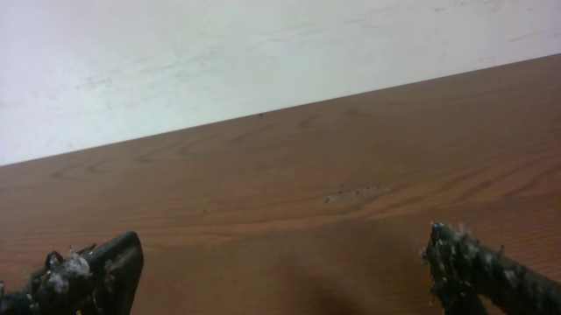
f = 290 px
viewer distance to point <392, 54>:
55.7 centimeters
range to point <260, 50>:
55.5 centimeters
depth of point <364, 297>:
24.3 centimeters
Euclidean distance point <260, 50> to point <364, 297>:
46.6 centimeters
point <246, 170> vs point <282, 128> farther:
point <282, 128>
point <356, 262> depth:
27.2 centimeters
